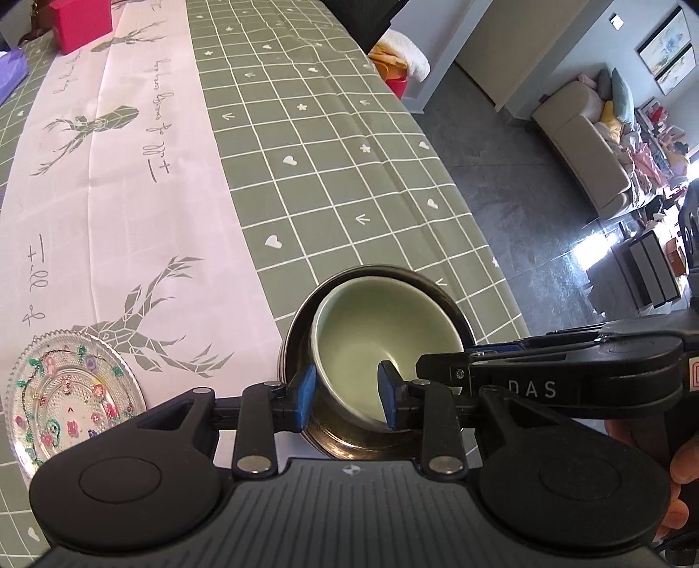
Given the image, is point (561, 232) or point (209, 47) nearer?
point (209, 47)

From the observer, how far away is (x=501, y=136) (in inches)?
75.57

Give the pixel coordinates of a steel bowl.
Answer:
(349, 445)

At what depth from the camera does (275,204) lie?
0.315 m

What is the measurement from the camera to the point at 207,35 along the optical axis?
40.2 cm

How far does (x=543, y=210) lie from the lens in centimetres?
174.7

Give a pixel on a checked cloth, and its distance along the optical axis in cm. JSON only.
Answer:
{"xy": [349, 174], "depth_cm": 35.9}

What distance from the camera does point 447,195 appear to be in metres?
0.395

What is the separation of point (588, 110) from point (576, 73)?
30.1cm

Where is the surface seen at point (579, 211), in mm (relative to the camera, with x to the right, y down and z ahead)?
(1715, -603, 1952)

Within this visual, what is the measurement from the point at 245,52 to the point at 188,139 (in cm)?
23.6

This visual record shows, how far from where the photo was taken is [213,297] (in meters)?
0.264

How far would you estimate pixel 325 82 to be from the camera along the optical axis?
1.373ft

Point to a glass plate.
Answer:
(70, 388)

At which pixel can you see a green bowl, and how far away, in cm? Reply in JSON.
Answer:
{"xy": [385, 344], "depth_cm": 20.2}

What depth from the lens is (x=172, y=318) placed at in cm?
24.5

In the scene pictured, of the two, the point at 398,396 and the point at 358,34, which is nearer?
the point at 398,396

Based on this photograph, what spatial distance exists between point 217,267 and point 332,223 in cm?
12.3

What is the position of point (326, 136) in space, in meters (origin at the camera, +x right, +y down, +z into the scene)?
(-0.030, -0.193, 0.372)

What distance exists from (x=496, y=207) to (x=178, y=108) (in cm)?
161.6

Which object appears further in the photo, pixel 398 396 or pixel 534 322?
pixel 534 322
